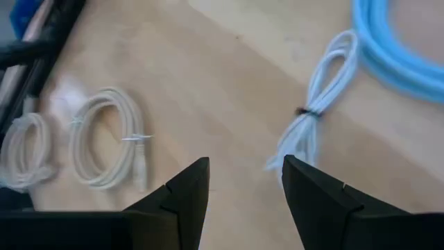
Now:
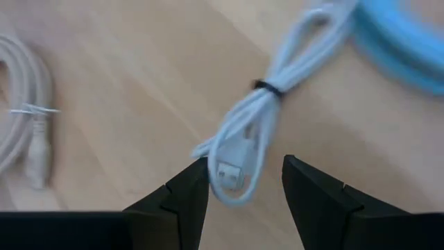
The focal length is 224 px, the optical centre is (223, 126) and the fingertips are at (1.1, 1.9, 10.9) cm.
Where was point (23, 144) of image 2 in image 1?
[130, 162]
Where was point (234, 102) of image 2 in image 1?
[285, 126]
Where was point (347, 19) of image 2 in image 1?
[356, 53]
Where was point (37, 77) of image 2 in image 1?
[134, 113]
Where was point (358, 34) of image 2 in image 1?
[368, 63]
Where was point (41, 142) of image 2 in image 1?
[142, 160]
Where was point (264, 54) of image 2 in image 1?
[300, 84]
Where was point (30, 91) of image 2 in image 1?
[132, 124]
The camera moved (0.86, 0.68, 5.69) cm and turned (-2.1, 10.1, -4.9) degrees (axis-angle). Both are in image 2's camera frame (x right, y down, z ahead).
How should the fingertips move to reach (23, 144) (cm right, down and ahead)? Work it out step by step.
In image 1: (130, 162)
Lens distortion: small
Without the rotation = (130, 162) rotated by (2.1, -10.1, 4.9) degrees = (77, 146)
Shift in x = 77 − 23 = 54 px
Pixels from centre = 77 − 223 = -146 px
Depth = (focal length × move right − pixels from centre × move ahead) ÷ shift = (224 × 0.86 − (-146) × 5.69) ÷ 54 = (192.64 − (-830.74)) ÷ 54 = 1023.38 ÷ 54 = 19.0 cm
Right of the camera ≈ -17.2 cm
Down from the camera ≈ 1.5 cm
Offset = (right, down, depth) − fingertips = (-17.2, 1.5, 19.0) − (1.1, 1.9, 10.9) = (-18.3, -0.4, 8.1) cm
Between the fingers? no
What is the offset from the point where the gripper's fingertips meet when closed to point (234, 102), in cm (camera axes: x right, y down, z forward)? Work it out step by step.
In image 1: (285, 126)
Lens distortion: small, but there's too little parallax to triangulate reliably
Depth by eye ≈ 13.7 cm
Right of the camera = (x − centre x) × depth ÷ focal length = (234 − 223) × 13.7 ÷ 224 = 0.7 cm
Down from the camera = (y − centre y) × depth ÷ focal length = (102 − 126) × 13.7 ÷ 224 = -1.5 cm
Offset = (right, down, depth) − fingertips = (0.7, -1.5, 13.7) − (1.1, 1.9, 10.9) = (-0.4, -3.4, 2.8) cm
Between the fingers? no
